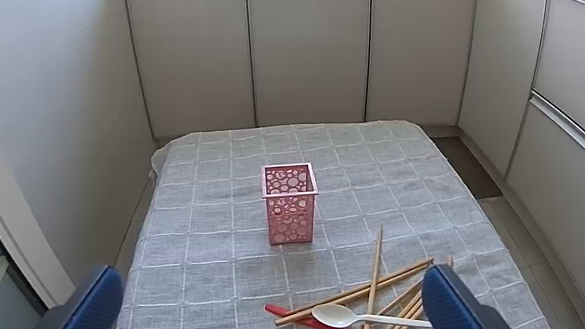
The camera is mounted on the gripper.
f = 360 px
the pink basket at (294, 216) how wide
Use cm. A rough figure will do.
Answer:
7cm
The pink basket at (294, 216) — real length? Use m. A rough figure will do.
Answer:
0.12m
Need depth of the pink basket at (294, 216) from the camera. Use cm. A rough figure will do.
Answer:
50cm
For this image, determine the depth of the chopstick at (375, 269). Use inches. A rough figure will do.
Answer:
18in
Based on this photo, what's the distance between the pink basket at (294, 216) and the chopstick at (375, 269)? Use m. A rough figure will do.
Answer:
0.13m
